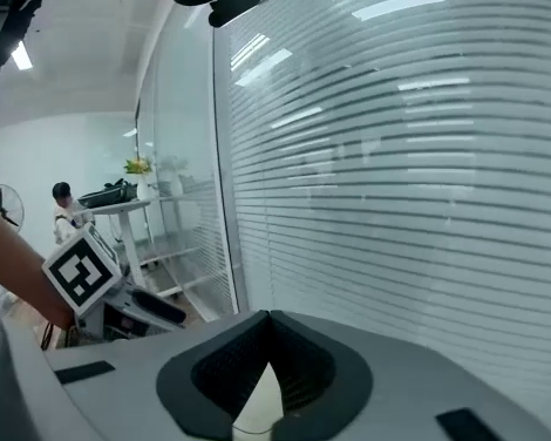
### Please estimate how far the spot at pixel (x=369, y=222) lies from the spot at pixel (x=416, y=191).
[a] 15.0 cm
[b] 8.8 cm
[b] 8.8 cm

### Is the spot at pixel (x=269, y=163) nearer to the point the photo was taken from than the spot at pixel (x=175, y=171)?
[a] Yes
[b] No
[a] Yes

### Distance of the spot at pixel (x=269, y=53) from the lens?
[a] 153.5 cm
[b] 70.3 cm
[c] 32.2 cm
[c] 32.2 cm

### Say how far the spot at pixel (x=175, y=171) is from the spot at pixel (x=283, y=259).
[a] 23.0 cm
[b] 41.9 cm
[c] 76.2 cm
[c] 76.2 cm

